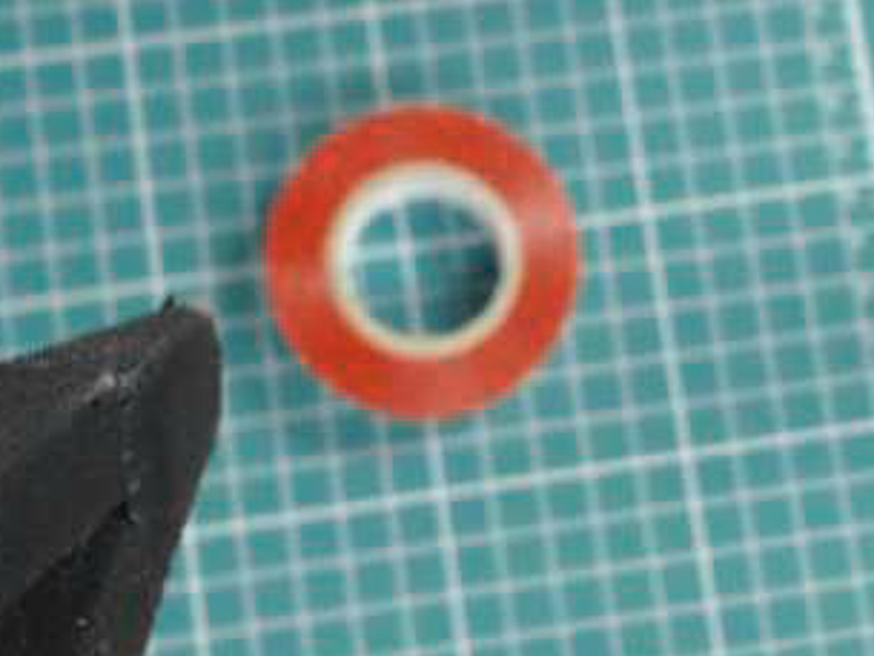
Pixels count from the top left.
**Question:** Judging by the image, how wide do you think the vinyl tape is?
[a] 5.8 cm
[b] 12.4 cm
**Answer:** a

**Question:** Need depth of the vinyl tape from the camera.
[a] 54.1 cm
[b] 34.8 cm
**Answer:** b

